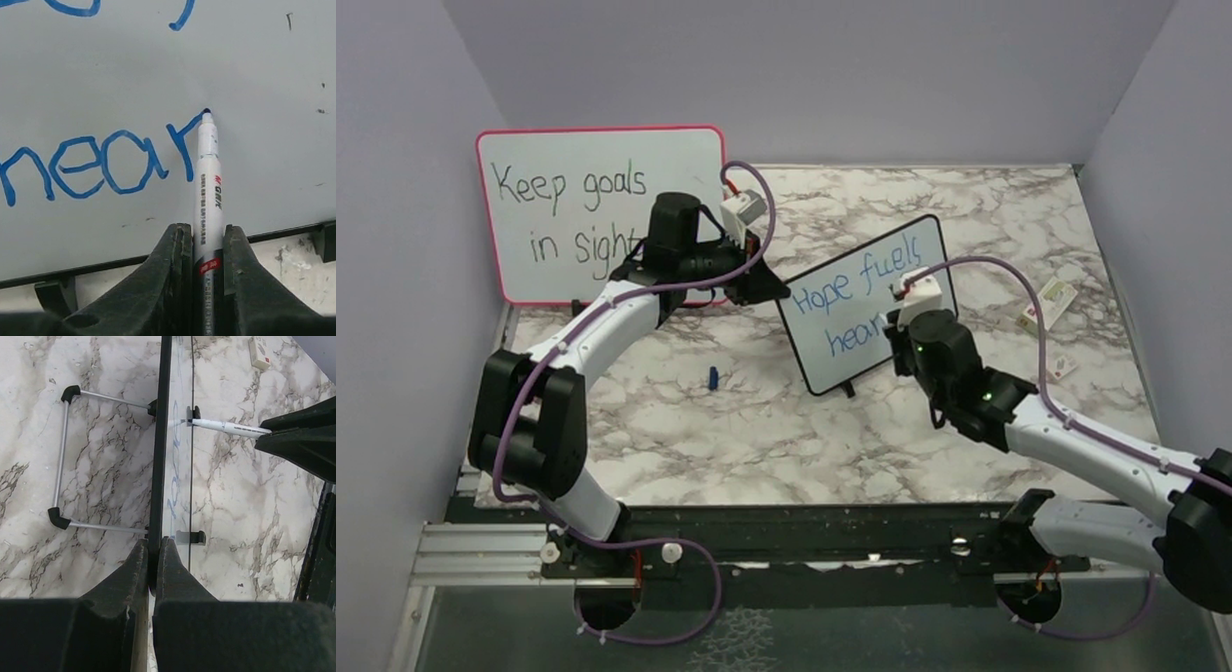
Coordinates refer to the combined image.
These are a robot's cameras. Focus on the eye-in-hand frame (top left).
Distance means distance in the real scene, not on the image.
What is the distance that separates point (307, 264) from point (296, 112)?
117mm

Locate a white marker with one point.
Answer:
(207, 181)

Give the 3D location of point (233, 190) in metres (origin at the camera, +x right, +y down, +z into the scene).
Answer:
(0.034, 0.011, 0.223)

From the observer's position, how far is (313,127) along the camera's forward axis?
20.2 centimetres

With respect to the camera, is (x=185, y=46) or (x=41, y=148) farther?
(x=41, y=148)

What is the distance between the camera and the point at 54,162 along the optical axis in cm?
20.7

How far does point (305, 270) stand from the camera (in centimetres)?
26.9

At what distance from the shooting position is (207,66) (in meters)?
0.180

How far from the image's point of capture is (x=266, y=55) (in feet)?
0.583

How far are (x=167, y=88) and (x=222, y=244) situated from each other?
0.288 feet

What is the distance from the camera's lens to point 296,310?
0.071 meters

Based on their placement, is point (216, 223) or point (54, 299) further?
point (54, 299)

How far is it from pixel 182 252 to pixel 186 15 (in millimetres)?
95

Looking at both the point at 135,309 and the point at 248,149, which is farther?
the point at 248,149

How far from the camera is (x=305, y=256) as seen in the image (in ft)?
0.890

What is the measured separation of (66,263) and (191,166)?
9.1 cm

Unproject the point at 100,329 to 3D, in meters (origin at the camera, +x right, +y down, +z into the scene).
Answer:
(-0.009, 0.022, 0.062)

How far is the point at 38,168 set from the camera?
20.8cm
